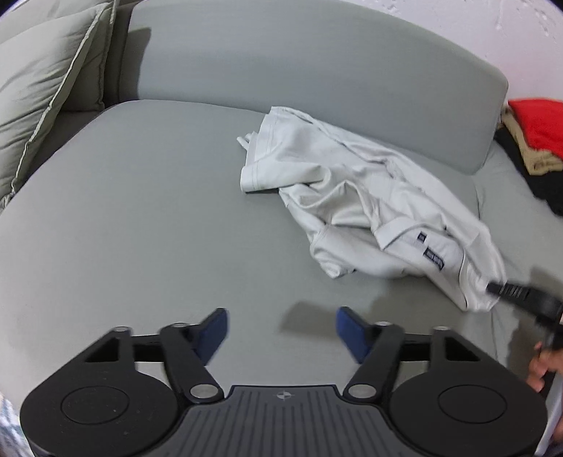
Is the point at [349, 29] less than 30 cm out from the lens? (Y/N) N
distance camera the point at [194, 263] 27.5 cm
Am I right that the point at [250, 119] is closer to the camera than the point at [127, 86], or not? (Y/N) Y
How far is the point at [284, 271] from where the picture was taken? 28.3 cm
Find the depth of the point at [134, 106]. 49.8 cm
